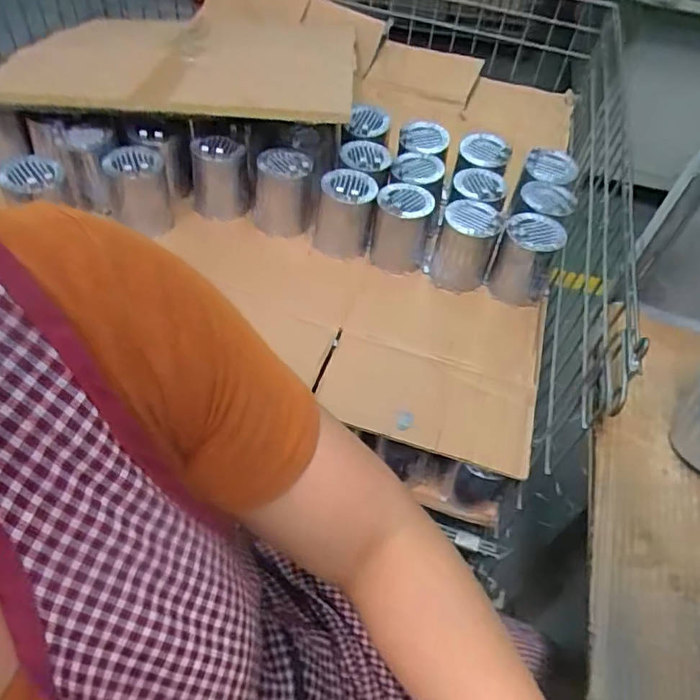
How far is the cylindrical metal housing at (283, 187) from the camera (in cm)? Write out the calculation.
Endpoints: (286, 148), (281, 237)
Actual size ≈ 14.8 cm
Size in pixels = sqrt((286 - 281)^2 + (237 - 148)^2) = 89 px
Focal length ≈ 560 px
Depth = focal length * actual size / size in pixels = 560 * 14.8 / 89 = 93.1 cm
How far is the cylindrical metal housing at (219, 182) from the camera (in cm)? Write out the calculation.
Endpoints: (217, 135), (221, 220)
Actual size ≈ 14.0 cm
Size in pixels = sqrt((221 - 217)^2 + (220 - 135)^2) = 85 px
Depth = focal length * actual size / size in pixels = 560 * 14.0 / 85 = 92.2 cm
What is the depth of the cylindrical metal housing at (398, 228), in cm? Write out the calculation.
Endpoints: (410, 184), (390, 272)
Actual size ≈ 14.6 cm
Size in pixels = sqrt((410 - 390)^2 + (272 - 184)^2) = 90 px
Depth = focal length * actual size / size in pixels = 560 * 14.6 / 90 = 90.8 cm
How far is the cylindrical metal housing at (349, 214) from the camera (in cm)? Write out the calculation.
Endpoints: (354, 169), (335, 258)
Actual size ≈ 14.7 cm
Size in pixels = sqrt((354 - 335)^2 + (258 - 169)^2) = 91 px
Depth = focal length * actual size / size in pixels = 560 * 14.7 / 91 = 90.5 cm
